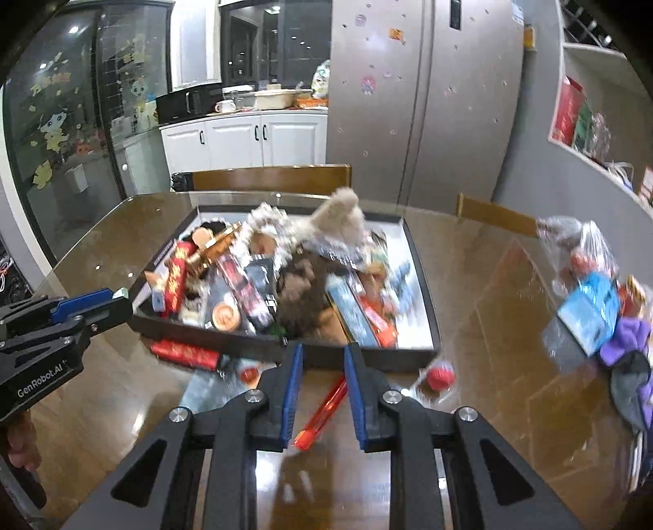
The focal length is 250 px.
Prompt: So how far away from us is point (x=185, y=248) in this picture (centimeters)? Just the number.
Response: 21.4

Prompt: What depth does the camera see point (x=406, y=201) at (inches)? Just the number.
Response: 47.3

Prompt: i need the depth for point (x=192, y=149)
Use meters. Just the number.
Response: 1.512

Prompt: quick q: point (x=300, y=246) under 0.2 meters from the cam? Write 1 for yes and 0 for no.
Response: 0

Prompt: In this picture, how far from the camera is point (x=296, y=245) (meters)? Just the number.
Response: 0.246

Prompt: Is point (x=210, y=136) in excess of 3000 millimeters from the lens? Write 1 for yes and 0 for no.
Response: 0

